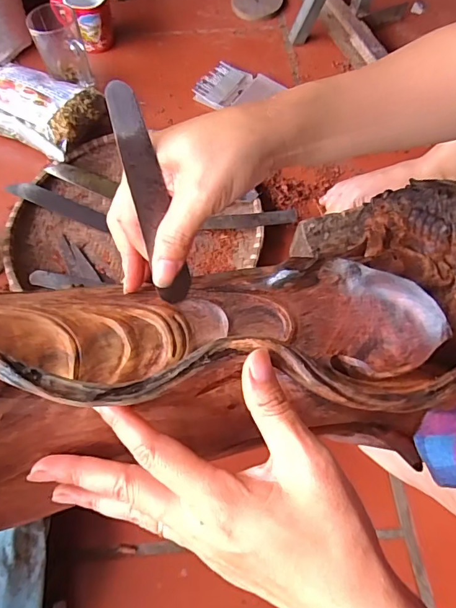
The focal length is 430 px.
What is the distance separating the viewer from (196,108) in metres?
0.683

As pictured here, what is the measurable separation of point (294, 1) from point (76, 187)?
0.585 m

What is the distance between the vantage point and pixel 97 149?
633 millimetres

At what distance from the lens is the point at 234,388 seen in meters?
0.269

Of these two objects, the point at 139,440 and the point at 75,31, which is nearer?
the point at 139,440

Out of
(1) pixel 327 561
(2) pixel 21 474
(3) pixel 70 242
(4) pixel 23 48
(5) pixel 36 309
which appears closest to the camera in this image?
(1) pixel 327 561

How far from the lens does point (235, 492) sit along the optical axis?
21.9 centimetres

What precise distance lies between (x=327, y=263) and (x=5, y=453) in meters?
0.216

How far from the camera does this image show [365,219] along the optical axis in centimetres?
41.2

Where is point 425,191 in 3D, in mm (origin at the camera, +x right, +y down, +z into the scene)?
(152, -91, 339)

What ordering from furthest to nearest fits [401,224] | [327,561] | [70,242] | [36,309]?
[70,242], [401,224], [36,309], [327,561]

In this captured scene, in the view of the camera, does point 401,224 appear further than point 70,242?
No

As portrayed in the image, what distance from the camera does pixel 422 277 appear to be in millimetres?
324

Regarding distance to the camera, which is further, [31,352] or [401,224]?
[401,224]

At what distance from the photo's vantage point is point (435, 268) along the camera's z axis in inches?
12.67

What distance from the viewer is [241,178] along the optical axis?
0.236 metres

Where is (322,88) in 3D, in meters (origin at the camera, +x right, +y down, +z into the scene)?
(0.058, -0.135, 0.254)

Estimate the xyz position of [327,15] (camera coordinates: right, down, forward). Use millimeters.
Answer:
(184, -537, 744)

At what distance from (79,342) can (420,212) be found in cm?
26.5

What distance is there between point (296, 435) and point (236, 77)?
2.149 ft

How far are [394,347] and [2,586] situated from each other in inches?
14.41

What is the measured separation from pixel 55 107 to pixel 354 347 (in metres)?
0.559

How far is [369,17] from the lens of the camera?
2.382 feet
